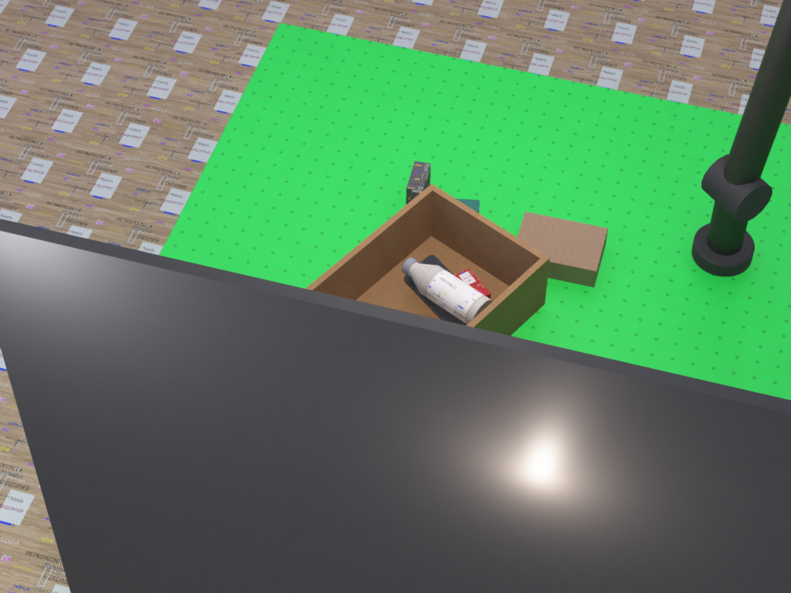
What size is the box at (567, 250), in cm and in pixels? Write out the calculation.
Physical size ≈ 13.7 cm
Opposite edges: (525, 242), (602, 258)
Size in pixels = √((602 − 525)² + (258 − 242)²) = 79 px
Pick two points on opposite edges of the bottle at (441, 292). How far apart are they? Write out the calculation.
Physical size ≈ 5.4 cm
Opposite edges: (435, 302), (453, 275)
Size in pixels = √((453 − 435)² + (302 − 275)²) = 32 px
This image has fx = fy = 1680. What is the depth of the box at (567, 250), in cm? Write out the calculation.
Depth = focal length × physical size ÷ size in pixels = 1680 × 13.7 ÷ 79 = 291.3 cm
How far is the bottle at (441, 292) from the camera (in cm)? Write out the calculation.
Depth = focal length × physical size ÷ size in pixels = 1680 × 5.4 ÷ 32 = 283.5 cm
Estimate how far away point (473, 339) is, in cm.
209.3
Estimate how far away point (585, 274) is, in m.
2.906
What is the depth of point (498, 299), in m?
2.752
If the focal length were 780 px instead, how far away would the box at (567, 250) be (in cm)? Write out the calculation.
Depth = focal length × physical size ÷ size in pixels = 780 × 13.7 ÷ 79 = 135.3 cm
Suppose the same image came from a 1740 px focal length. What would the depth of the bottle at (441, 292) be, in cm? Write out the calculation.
Depth = focal length × physical size ÷ size in pixels = 1740 × 5.4 ÷ 32 = 293.6 cm
